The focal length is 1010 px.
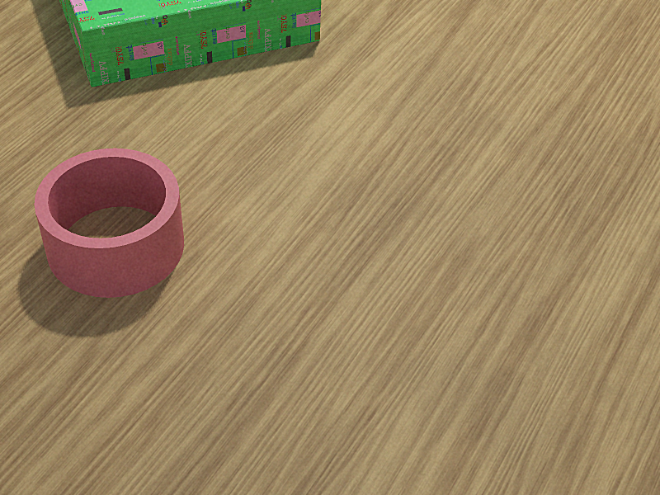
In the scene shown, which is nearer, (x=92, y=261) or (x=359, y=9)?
(x=92, y=261)

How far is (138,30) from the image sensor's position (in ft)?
2.580

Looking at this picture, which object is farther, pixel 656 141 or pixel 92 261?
pixel 656 141

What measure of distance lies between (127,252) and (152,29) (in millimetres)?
234

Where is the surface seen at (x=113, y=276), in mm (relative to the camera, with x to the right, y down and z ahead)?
(-139, 19, 648)

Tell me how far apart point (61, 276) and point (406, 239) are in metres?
0.236

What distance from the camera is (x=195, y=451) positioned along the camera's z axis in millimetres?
586

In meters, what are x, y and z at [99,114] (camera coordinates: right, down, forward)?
(-0.180, -0.104, 0.787)

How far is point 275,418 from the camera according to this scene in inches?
23.77

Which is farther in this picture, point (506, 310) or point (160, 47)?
point (160, 47)

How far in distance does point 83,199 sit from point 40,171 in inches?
2.43

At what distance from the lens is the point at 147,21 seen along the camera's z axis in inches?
30.83

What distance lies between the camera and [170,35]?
2.627 ft

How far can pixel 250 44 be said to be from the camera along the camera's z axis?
836mm

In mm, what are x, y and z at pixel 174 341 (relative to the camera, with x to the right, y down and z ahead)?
(-99, 60, 640)

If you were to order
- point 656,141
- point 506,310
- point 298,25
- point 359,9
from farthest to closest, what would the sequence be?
1. point 359,9
2. point 298,25
3. point 656,141
4. point 506,310

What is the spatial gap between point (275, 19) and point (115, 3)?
0.130m

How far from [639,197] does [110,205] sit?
387 millimetres

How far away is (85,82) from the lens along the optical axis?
81.2 centimetres

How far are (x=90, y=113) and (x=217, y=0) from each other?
13.5 cm

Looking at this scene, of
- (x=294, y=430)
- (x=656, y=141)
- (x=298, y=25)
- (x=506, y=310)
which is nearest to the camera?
(x=294, y=430)

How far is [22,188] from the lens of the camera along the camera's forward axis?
0.728m

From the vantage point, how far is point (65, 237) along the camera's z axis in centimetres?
63.2
